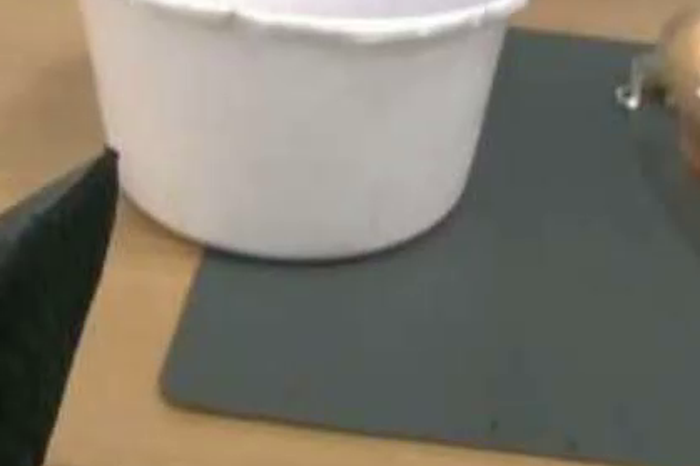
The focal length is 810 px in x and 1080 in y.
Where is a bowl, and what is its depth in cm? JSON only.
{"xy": [298, 60], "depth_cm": 32.7}
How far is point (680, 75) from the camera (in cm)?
52.8
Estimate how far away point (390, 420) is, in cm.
30.3
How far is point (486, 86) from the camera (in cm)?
38.3
